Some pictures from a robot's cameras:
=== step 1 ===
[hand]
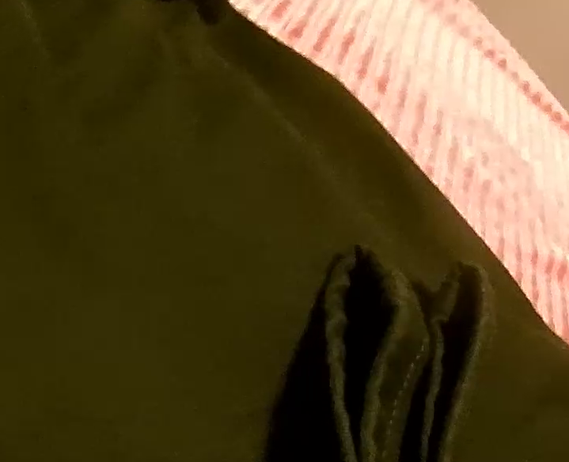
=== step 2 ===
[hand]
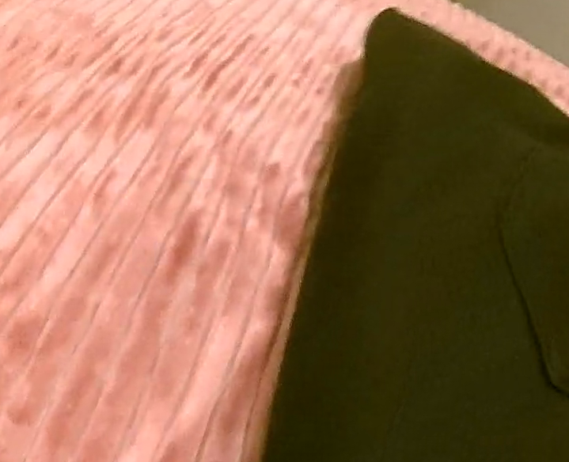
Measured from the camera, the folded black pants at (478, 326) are 173 mm away.
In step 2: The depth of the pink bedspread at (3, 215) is 200 mm.
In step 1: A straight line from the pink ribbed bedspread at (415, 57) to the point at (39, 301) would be 272 mm long.
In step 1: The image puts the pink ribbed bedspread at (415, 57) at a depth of 334 mm.
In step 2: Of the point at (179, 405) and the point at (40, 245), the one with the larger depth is the point at (40, 245).
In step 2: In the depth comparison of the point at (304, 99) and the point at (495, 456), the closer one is the point at (495, 456).
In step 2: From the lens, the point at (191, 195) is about 231 mm away.
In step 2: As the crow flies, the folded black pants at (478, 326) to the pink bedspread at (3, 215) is 168 mm.
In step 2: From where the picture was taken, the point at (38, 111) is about 245 mm away.
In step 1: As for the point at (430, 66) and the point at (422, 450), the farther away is the point at (430, 66).
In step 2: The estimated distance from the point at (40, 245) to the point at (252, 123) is 117 mm.
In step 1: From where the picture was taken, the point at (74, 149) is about 147 mm away.
